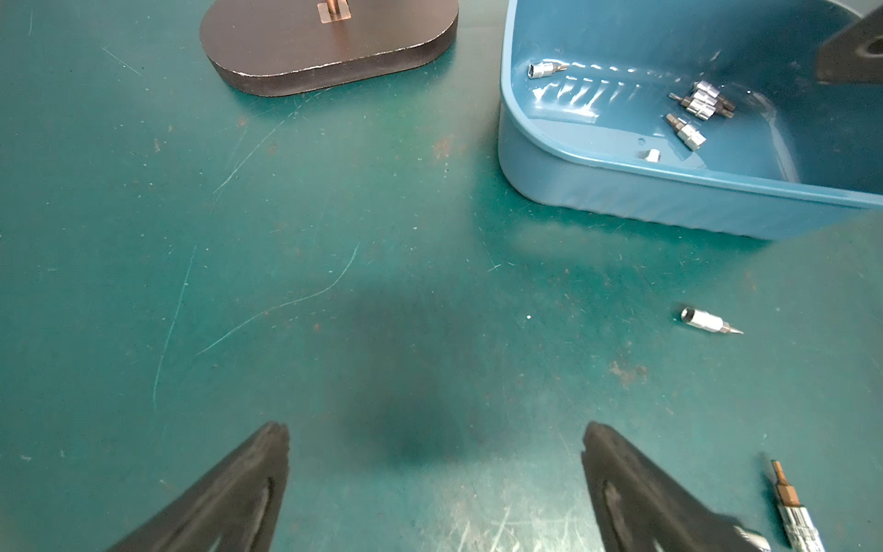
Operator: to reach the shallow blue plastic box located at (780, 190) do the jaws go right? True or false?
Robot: true
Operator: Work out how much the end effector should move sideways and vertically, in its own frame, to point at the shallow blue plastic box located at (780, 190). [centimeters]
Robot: right by 17.0 and up by 5.1
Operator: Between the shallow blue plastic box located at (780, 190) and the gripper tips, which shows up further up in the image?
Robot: the shallow blue plastic box located at (780, 190)
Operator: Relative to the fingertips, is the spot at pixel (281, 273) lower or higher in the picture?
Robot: higher
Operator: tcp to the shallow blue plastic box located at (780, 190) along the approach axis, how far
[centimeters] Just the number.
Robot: 9.0
